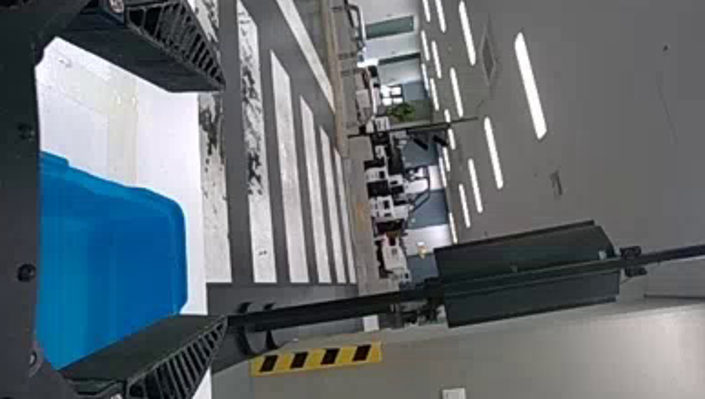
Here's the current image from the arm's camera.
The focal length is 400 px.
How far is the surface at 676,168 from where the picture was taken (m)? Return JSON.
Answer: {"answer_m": 2.31}
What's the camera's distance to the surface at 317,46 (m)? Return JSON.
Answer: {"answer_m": 6.47}
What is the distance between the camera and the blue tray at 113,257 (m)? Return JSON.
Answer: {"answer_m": 0.45}
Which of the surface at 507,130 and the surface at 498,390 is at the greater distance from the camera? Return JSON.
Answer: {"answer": "surface at 507,130"}
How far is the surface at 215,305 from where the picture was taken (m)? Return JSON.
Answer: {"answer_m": 2.14}
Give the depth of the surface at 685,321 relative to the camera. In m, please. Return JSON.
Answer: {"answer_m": 2.02}
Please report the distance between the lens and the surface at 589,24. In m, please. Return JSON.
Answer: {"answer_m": 3.11}
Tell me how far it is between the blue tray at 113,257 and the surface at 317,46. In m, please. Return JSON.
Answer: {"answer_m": 6.55}
